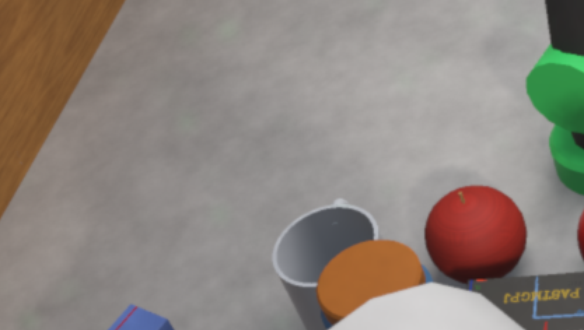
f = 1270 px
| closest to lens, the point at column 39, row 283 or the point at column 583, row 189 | the point at column 583, row 189 |
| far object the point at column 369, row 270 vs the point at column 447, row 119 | the point at column 447, row 119 |
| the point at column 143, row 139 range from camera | 129.2 cm |
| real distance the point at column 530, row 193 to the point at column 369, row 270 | 26.5 cm |
